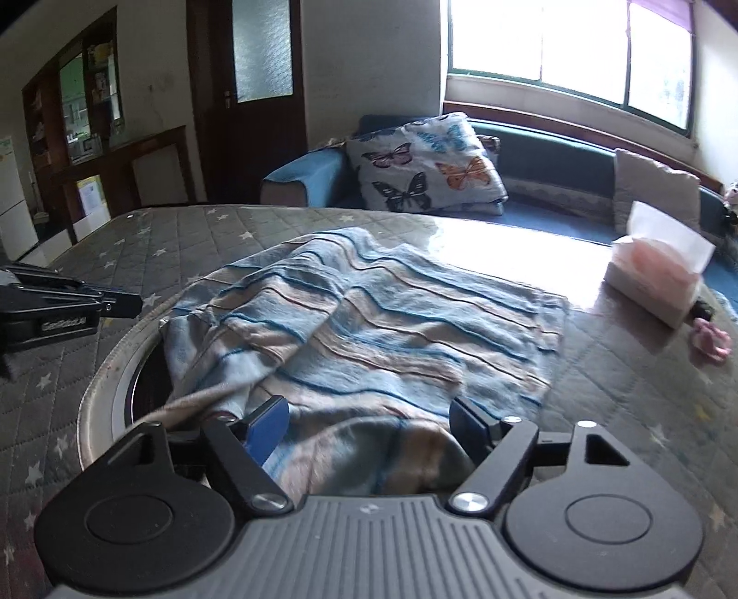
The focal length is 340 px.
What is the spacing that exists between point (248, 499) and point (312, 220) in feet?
1.573

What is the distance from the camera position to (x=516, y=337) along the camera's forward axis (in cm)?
27.8

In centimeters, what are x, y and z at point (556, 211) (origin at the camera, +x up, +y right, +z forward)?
(53.8, 94.4, 147.6)

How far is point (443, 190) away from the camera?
1327 millimetres

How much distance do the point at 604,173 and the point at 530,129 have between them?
0.479m

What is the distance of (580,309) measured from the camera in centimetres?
31.6

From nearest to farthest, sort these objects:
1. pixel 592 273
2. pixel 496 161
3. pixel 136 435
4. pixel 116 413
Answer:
pixel 136 435, pixel 116 413, pixel 592 273, pixel 496 161

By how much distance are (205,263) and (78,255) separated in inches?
14.03

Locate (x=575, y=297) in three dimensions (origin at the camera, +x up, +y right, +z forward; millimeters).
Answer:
(24, 230, 332)

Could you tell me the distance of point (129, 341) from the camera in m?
0.288

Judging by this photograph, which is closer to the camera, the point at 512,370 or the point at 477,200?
the point at 512,370

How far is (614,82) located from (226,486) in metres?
3.011

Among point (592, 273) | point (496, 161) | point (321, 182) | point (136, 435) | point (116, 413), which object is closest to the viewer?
point (136, 435)

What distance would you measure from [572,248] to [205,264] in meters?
0.510

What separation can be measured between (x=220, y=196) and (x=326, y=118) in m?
1.097

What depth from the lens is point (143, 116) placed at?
75.07 inches

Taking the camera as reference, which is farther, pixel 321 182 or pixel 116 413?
pixel 321 182

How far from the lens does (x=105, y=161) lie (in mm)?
1550

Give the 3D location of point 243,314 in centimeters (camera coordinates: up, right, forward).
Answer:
(0.3, -9.1, 23.9)

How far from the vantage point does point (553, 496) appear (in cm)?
5.3

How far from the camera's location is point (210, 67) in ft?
5.833

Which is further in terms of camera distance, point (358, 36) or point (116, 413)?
point (358, 36)

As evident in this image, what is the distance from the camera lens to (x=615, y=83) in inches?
62.41
